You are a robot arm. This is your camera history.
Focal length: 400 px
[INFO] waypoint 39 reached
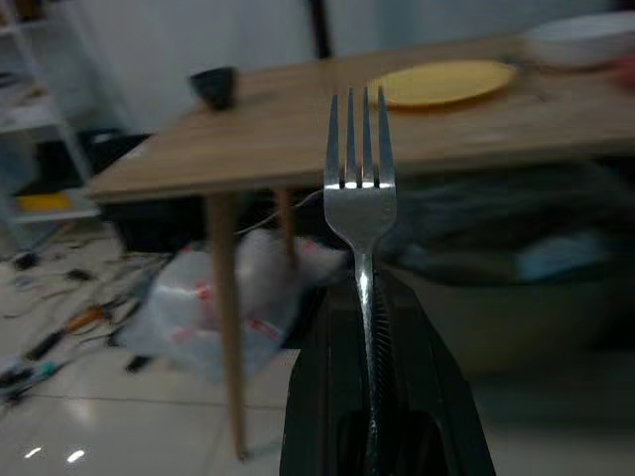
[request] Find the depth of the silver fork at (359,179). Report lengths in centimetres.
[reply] 12.0 centimeters.
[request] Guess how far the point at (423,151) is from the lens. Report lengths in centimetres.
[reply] 39.9 centimeters.
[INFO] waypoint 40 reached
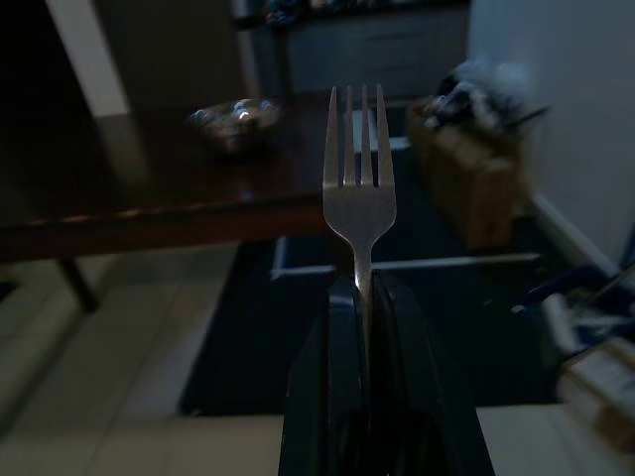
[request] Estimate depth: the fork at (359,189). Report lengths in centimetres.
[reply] 12.6 centimeters.
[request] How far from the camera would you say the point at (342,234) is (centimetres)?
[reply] 12.0 centimeters.
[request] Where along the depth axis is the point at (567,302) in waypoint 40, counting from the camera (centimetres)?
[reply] 110.3 centimeters.
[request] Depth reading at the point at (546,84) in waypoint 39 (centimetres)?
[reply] 49.2 centimeters.
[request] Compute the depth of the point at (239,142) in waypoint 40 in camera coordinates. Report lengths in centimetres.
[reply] 62.5 centimeters.
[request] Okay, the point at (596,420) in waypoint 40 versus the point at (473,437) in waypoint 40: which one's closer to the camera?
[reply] The point at (473,437) in waypoint 40.
